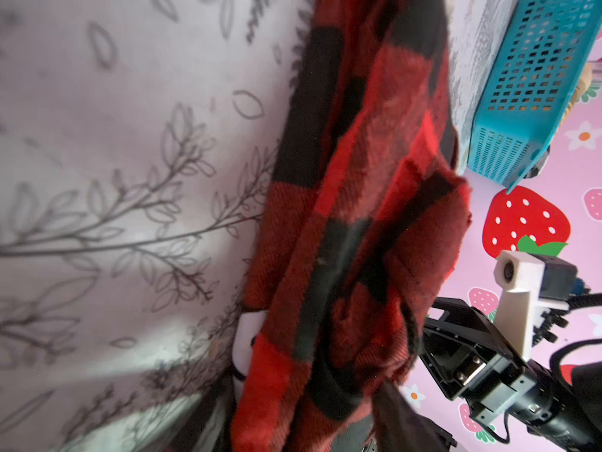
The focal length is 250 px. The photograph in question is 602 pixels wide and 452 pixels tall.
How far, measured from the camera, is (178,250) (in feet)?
0.202

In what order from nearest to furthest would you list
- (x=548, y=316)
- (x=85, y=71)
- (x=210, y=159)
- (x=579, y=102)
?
1. (x=85, y=71)
2. (x=210, y=159)
3. (x=548, y=316)
4. (x=579, y=102)

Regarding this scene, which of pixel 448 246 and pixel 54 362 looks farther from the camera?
pixel 448 246

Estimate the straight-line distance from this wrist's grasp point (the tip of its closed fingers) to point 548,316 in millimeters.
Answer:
233

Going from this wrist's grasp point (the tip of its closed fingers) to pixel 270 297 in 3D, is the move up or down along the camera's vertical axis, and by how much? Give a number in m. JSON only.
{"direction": "up", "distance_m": 0.032}

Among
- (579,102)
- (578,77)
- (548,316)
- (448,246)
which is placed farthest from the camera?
(579,102)

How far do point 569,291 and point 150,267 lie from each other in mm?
292

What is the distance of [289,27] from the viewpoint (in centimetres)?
6.5

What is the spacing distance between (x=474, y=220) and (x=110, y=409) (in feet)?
2.533

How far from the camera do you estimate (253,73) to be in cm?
6.2

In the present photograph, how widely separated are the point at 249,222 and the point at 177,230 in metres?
0.023

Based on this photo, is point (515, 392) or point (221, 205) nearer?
point (221, 205)

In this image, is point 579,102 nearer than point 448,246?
No

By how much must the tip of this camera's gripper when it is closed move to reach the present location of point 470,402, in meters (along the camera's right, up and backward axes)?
(0.147, -0.089, -0.119)

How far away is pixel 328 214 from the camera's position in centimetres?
7.1

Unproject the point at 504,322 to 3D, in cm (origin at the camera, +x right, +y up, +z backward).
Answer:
(19.0, -8.4, -22.8)

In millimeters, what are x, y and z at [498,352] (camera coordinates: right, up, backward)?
(169, -101, -208)

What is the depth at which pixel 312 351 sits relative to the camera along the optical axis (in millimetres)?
76

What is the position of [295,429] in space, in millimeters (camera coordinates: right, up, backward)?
(-2, -64, -82)

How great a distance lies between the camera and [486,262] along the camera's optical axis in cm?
63.3

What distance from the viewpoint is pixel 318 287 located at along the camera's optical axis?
73 mm

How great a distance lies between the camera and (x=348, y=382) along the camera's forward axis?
0.264 ft

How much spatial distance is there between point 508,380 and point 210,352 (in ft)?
0.854

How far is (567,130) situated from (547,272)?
57.6cm

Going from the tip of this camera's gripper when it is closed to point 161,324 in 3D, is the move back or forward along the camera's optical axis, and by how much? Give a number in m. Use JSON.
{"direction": "back", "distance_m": 0.028}

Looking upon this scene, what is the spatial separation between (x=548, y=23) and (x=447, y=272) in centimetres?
49.5

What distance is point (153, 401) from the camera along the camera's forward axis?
6.9 cm
